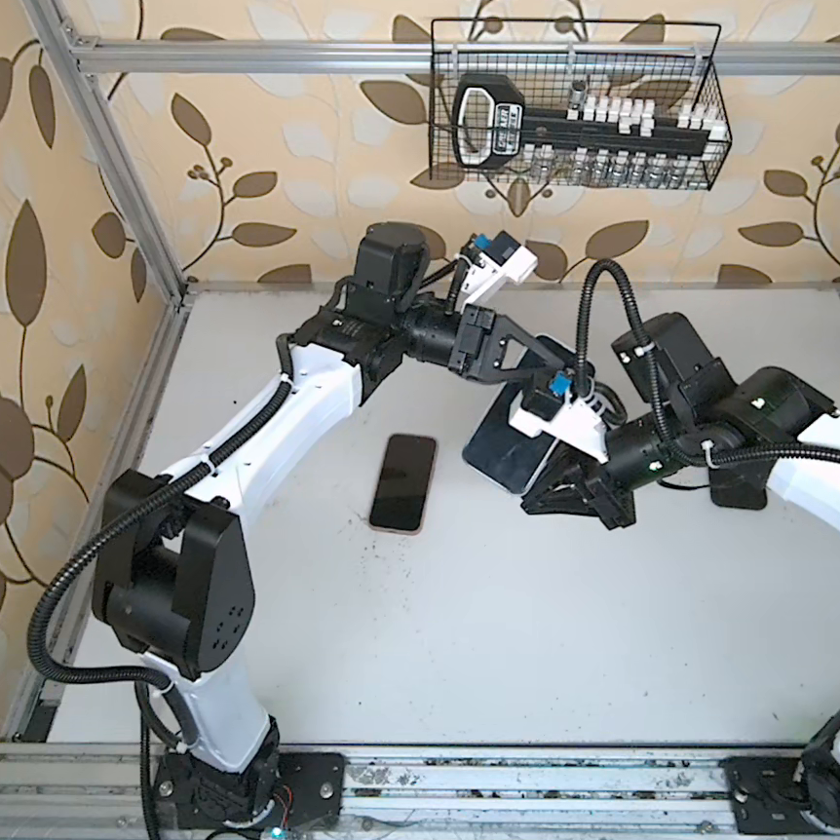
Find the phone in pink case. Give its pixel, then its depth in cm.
(401, 494), 96.9 cm
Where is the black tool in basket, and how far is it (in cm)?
(493, 128), 85.3 cm
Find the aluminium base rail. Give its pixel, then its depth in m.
(329, 816), 0.739 m
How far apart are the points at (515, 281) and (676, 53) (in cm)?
43.6
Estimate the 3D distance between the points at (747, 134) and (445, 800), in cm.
94.4
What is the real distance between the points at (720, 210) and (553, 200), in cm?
26.7
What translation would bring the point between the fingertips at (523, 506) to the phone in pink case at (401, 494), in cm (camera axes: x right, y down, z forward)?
-14.5, 4.0, 27.5
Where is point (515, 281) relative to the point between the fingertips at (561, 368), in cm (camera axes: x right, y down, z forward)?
-4.3, -8.6, 1.6
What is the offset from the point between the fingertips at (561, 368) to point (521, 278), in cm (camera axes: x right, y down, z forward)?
-3.7, -8.9, 1.7
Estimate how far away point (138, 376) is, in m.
1.169
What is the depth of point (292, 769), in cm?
77.1
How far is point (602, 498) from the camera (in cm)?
60.9
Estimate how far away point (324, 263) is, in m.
1.234
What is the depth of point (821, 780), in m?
0.656
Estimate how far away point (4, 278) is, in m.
0.832
